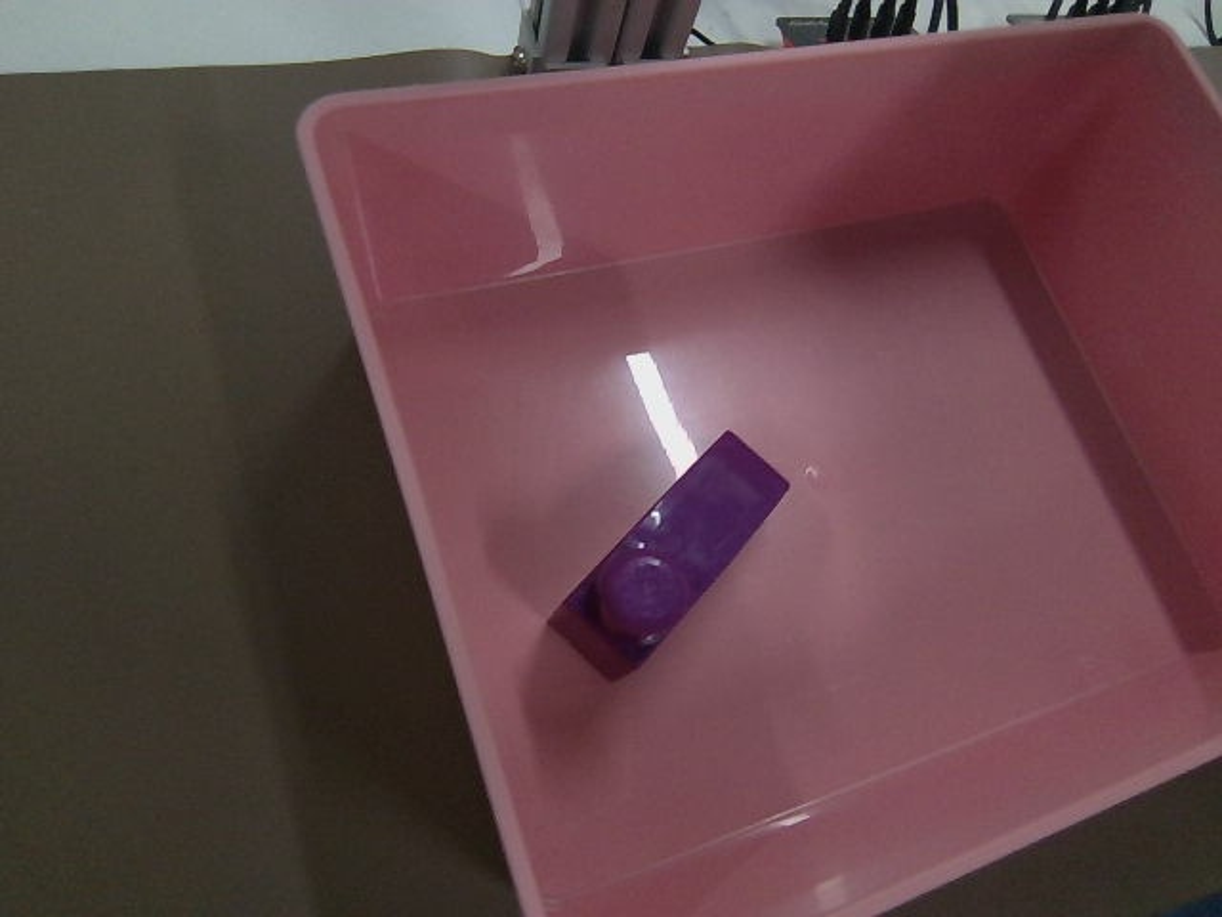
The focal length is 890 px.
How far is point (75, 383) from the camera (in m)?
0.306
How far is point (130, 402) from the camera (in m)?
0.308
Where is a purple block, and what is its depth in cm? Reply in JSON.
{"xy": [638, 593], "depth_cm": 27.0}
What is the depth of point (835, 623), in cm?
33.0
